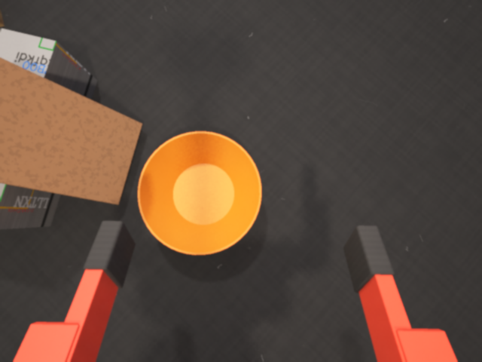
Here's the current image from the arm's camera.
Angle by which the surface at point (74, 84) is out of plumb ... 0°
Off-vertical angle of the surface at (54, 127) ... 37°
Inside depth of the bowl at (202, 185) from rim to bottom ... 22 millimeters
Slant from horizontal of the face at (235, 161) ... 50°
